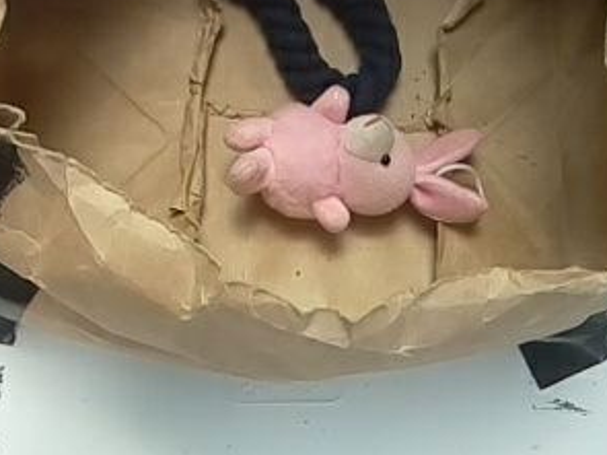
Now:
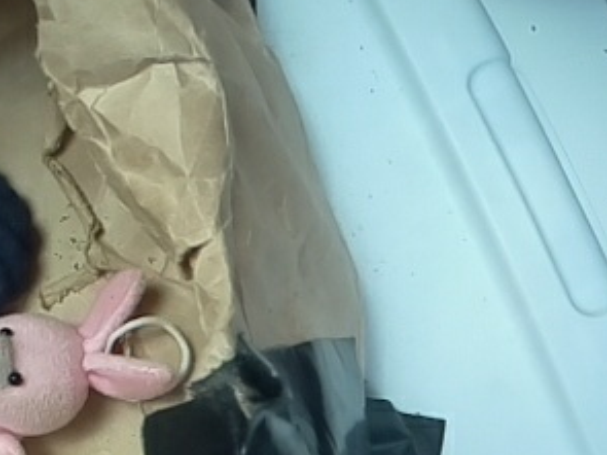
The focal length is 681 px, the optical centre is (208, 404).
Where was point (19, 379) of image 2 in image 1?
[387, 161]
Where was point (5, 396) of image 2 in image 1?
[372, 168]
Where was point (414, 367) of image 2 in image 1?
out of view
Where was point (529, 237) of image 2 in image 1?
out of view
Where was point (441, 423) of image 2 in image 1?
out of view
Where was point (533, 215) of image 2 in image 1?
out of view
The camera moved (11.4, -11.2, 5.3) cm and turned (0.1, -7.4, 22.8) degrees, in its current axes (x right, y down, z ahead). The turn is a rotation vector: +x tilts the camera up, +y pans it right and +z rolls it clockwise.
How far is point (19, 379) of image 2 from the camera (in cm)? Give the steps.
In image 1: (387, 161)
Lens distortion: small
Without the rotation = (387, 161) rotated by (-0.1, 7.4, -22.8) degrees = (368, 85)
Parallax in x = 368 - 19 = 349 px
Pixels from centre = 368 - 208 = 160 px
Depth = (focal length * move right - pixels from centre * move ahead) / parallax = (681 * 11.4 - 160 * 5.3) / 349 = (7763.4 - 848) / 349 = 6915.4 / 349 = 19.8 cm
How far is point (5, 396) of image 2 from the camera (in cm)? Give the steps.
In image 1: (372, 168)
Lens distortion: small
Without the rotation = (372, 168) rotated by (-0.1, 7.4, -22.8) degrees = (357, 98)
Parallax in x = 357 - 5 = 352 px
Pixels from centre = 357 - 208 = 149 px
Depth = (focal length * move right - pixels from centre * move ahead) / parallax = (681 * 11.4 - 149 * 5.3) / 352 = (7763.4 - 789.7) / 352 = 6973.7 / 352 = 19.8 cm
